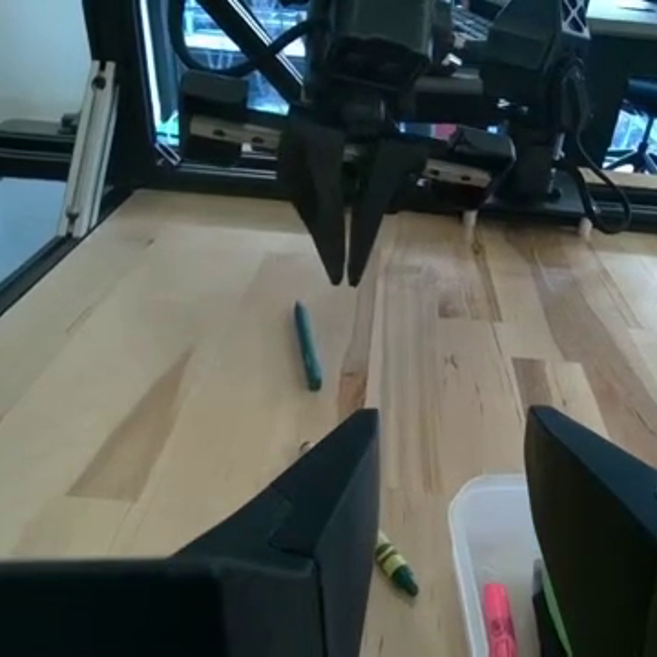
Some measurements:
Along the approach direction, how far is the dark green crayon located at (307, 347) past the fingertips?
Roughly 22.7 cm.
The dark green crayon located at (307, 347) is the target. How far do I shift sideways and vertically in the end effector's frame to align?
Left: 6.3 cm, down: 7.6 cm.
